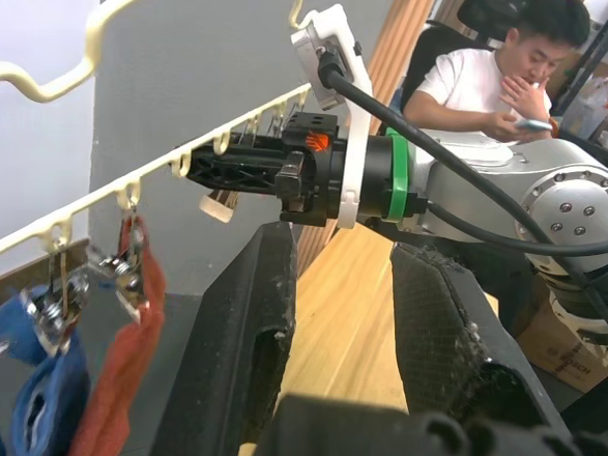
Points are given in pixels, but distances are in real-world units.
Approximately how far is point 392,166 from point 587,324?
0.182m

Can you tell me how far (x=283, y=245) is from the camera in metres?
0.084

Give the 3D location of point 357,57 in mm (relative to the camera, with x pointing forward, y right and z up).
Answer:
(202, 26, 84)

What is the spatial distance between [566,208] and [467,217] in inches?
2.01

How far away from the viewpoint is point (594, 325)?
0.269 m

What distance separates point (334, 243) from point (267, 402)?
1.933ft

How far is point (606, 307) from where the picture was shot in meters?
0.246

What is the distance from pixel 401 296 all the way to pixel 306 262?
0.558 meters

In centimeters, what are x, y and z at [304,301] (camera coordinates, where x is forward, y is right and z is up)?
(55.3, -0.1, -9.9)

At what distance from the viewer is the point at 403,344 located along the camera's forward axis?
8.9 cm

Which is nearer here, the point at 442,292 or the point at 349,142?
the point at 442,292

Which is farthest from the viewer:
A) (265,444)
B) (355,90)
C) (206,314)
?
(355,90)

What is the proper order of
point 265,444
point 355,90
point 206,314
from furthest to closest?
point 355,90
point 206,314
point 265,444

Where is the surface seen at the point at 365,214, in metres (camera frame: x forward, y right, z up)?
(0.244, 0.036, 0.008)

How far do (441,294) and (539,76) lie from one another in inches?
48.22

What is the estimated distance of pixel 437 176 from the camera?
0.237 m

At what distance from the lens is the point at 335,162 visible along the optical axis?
0.226 meters

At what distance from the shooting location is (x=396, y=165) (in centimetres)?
22.8

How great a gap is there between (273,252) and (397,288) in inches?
1.45

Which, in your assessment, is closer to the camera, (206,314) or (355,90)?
(206,314)

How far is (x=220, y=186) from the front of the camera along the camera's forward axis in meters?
0.234

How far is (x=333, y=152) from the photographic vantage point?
22.9 centimetres

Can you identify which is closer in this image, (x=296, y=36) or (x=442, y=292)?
(x=442, y=292)
